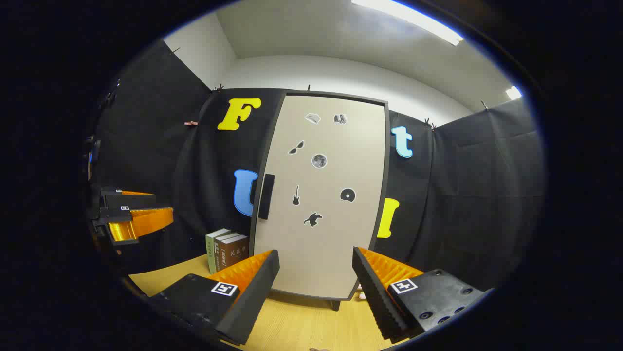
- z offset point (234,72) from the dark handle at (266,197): 21.8 inches
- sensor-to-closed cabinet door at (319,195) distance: 17.3 inches
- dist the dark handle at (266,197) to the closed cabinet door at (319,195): 5.9 inches
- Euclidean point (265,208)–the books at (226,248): 13.4 inches
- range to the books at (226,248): 20.6 inches
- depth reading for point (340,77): 42.6 inches
